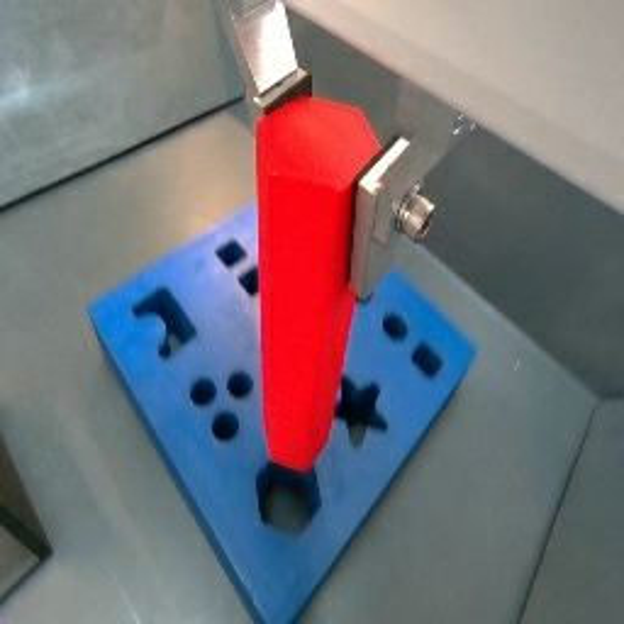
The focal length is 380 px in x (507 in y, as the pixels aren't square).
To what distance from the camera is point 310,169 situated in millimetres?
105

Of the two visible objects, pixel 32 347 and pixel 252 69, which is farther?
pixel 32 347

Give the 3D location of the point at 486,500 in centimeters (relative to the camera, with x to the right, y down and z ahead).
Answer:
(14.8, 11.6, 30.8)

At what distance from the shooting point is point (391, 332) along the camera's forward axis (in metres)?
0.342

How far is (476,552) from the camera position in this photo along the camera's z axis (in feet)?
0.942

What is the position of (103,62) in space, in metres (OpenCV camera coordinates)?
(-0.246, -0.229, 0.461)

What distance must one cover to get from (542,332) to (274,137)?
1.245 ft

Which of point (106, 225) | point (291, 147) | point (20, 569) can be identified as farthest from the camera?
point (106, 225)

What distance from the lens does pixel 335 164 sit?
107mm

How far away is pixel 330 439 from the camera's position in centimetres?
26.6

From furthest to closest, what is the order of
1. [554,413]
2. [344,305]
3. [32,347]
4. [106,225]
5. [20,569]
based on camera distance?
[106,225]
[554,413]
[32,347]
[20,569]
[344,305]

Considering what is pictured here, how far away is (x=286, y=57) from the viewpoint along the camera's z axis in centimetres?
12.3

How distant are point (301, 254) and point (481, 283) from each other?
36.0 cm

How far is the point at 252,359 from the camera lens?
0.291 m

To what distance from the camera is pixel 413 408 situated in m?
0.286

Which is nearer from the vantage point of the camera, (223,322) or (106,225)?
(223,322)

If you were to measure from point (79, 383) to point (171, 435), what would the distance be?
0.120 m

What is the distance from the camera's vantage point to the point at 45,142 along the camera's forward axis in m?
0.426

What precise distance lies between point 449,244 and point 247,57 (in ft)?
1.194

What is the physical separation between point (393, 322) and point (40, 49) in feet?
1.473

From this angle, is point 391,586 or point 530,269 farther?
point 530,269

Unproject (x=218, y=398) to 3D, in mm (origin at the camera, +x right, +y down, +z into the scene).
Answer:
(-62, 47, 273)

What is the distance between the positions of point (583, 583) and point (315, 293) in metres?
0.270
